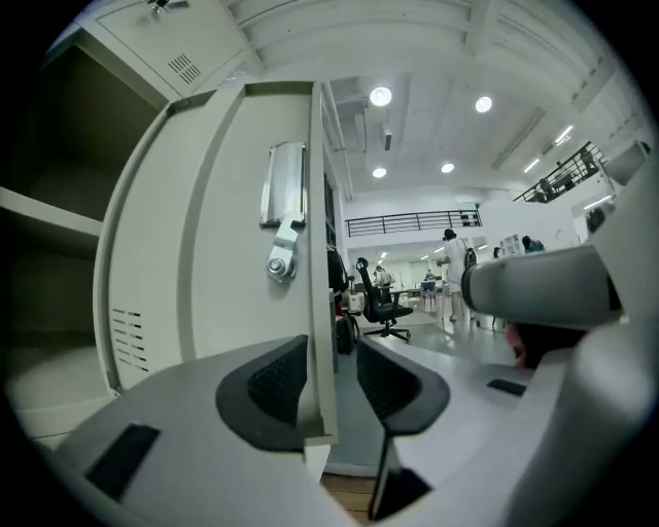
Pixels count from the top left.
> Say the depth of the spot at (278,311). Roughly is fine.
Roughly 0.12 m from the viewpoint.
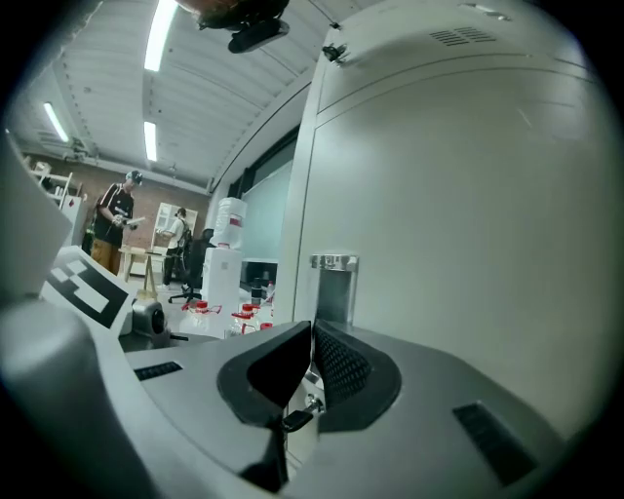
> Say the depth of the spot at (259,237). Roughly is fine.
Roughly 1.83 m from the viewpoint.
